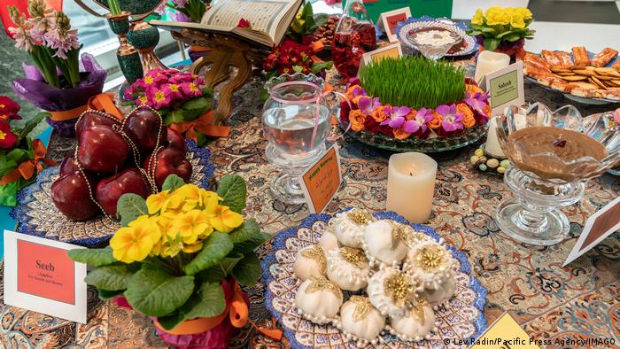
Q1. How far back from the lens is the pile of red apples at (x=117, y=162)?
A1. 29.8 inches

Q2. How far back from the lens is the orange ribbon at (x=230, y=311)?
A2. 23.9 inches

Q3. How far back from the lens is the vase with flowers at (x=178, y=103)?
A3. 38.6 inches

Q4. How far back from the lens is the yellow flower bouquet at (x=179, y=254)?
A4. 22.9 inches

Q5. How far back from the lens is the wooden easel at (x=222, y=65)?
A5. 44.1 inches

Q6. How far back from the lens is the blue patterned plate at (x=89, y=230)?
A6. 29.3 inches

